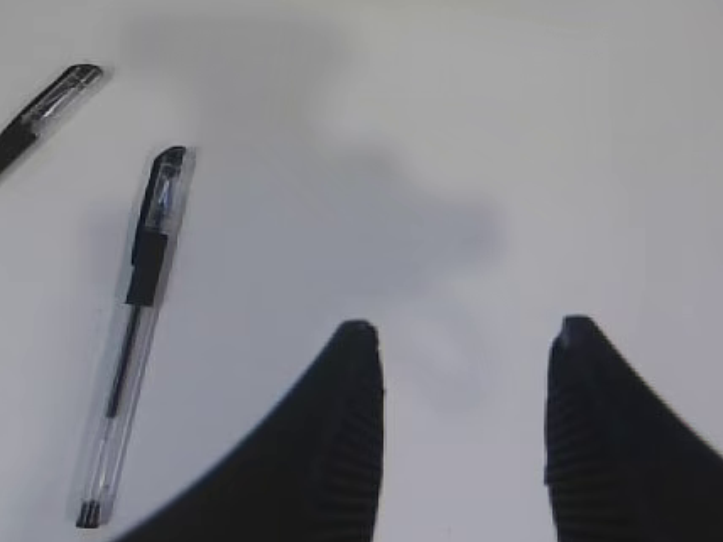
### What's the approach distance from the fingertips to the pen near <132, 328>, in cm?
The pen near <132, 328>: 18.1 centimeters.

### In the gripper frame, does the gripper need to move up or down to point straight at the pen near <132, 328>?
Go down.

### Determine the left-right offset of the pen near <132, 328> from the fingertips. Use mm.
Close to 129 millimeters to the left.

